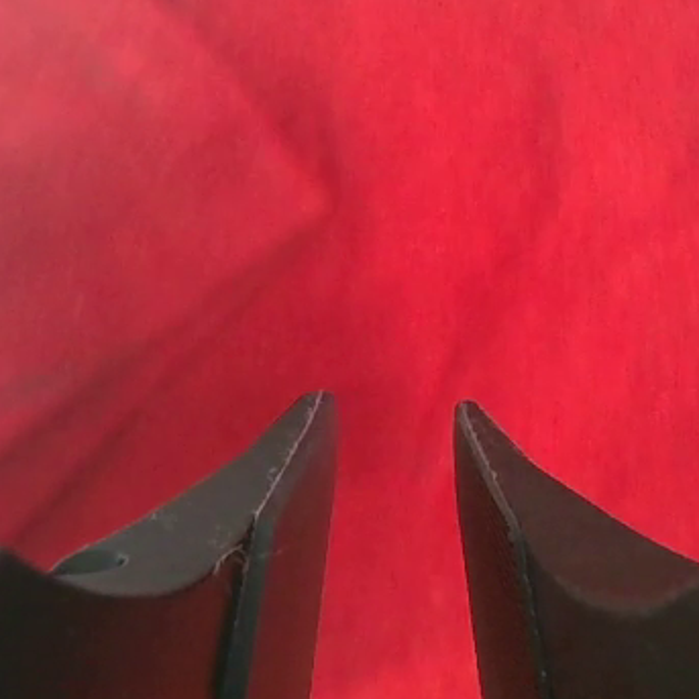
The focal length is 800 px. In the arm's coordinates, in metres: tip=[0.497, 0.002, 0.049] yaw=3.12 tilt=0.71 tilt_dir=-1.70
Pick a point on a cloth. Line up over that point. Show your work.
Cloth: pixel (636, 135)
Where the gripper would land: (376, 372)
Offset right in the image ≈ 0.057 m
Offset up in the image ≈ 0.053 m
Image right, in the arm's axes = (cos(yaw), sin(yaw)) = (cos(3.12), sin(3.12)) = (-1.000, 0.022)
Image up, in the arm's axes = (-sin(yaw), cos(yaw)) = (-0.022, -1.000)
Move = offset right * image right + offset up * image up = 0.057 * (-1.000, 0.022) + 0.053 * (-0.022, -1.000) = (-0.058, -0.052) m
New position = tip + move = (0.497, 0.002) + (-0.058, -0.052) = (0.439, -0.050) m
Length of the move = sqrt((-0.058)^2 + (-0.052)^2) = 0.078 m
Lined up before moving (within 0.02 m)? 0.078 >= 0.02, so no
